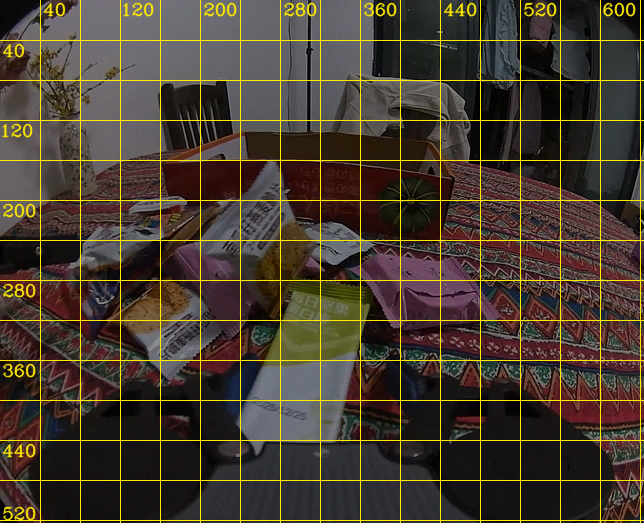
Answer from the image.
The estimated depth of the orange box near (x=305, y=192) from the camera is 0.287m.
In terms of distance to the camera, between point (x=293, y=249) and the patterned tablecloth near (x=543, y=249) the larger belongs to the patterned tablecloth near (x=543, y=249).
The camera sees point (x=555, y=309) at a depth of 0.204m.
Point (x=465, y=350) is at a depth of 0.174m.
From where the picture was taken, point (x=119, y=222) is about 0.336m away.
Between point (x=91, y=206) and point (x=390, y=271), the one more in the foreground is point (x=390, y=271).
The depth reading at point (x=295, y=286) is 0.185m.
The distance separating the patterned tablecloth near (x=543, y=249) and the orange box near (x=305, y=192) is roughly 0.291m.
